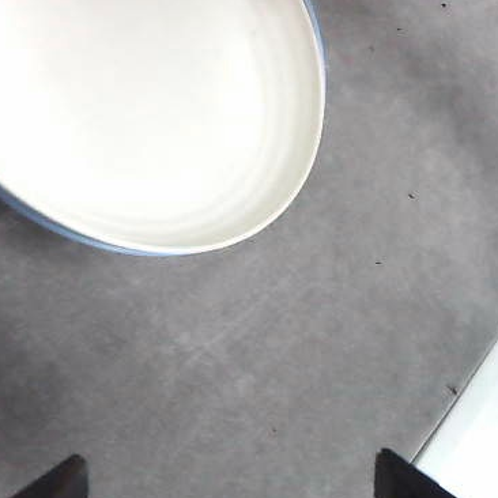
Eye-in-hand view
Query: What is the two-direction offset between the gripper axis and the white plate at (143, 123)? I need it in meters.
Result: Left 0.051 meters, up 0.054 meters
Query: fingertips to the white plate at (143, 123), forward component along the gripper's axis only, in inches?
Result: ~10.0 inches
